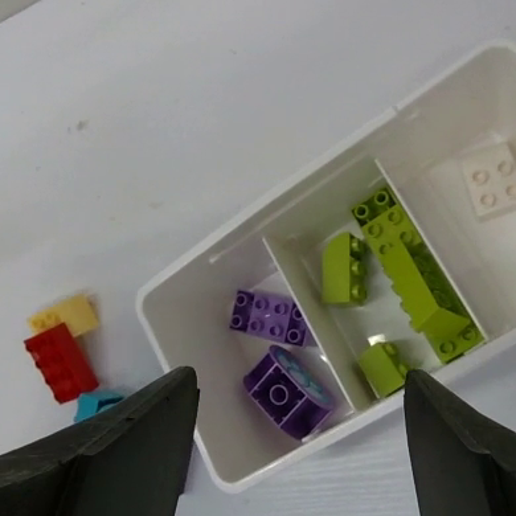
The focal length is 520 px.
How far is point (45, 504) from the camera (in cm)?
6.8
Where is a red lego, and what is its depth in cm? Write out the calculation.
Position in the image: (58, 356)
Edges: (43, 331), (79, 393)
Size in pixels = sqrt((79 - 43)**2 + (393 - 331)**2) = 72 px
Actual size ~ 6.0 cm
Distance = focal length * actual size / size in pixels = 520 * 6.0 / 72 = 43.3 cm
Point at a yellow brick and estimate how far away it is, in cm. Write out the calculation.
Position in the image: (76, 311)
Edges: (38, 333), (91, 308)
Size in pixels = sqrt((91 - 38)**2 + (333 - 308)**2) = 59 px
Actual size ~ 4.9 cm
Distance = focal length * actual size / size in pixels = 520 * 4.9 / 59 = 43.2 cm
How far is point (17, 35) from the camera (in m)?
0.51
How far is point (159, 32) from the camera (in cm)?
45.5
